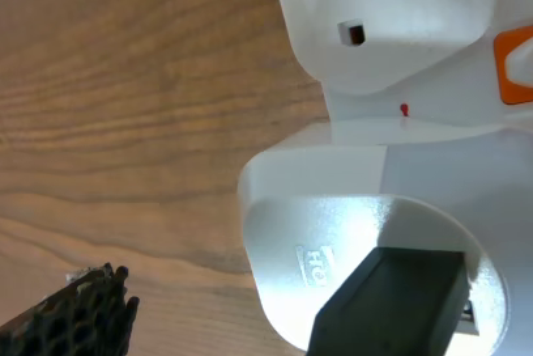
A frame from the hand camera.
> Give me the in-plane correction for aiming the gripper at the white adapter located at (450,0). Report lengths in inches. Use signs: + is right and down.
[+1.0, -2.4]
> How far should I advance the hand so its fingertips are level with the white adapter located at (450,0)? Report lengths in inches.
0.6
